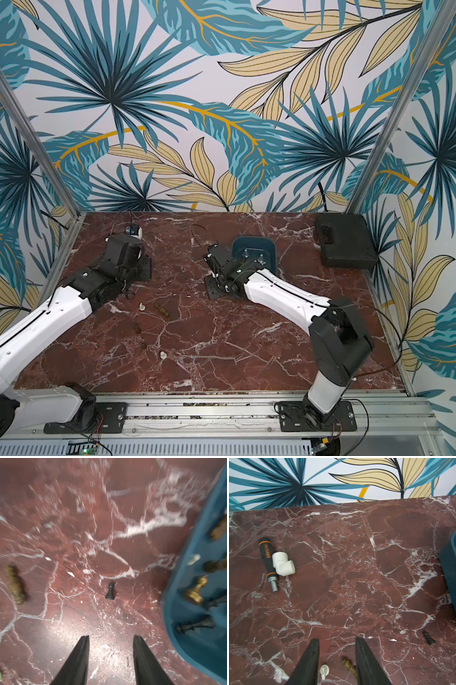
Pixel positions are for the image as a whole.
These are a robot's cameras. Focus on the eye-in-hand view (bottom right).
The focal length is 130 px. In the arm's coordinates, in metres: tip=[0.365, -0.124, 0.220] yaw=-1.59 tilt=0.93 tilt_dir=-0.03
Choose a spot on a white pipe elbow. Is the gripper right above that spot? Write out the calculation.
White pipe elbow: pixel (283, 564)
Where the gripper would land: (336, 639)
Error right in the picture ≈ -0.132 m
Error up in the picture ≈ 0.159 m
Picture right, in the arm's axes = (cos(yaw), sin(yaw)) = (cos(-1.59), sin(-1.59)) = (-0.019, -1.000)
Picture up, in the arm's axes = (-sin(yaw), cos(yaw)) = (1.000, -0.019)
Move = error right × picture right + error up × picture up = -0.132 × (-0.019, -1.000) + 0.159 × (1.000, -0.019) = (0.162, 0.129) m
Goal = tip + move = (0.365, -0.124) + (0.162, 0.129) = (0.527, 0.005) m
Distance to move = √(0.162² + 0.129²) = 0.207 m
Lined up (within 0.02 m)? 0.207 ≥ 0.02, so no
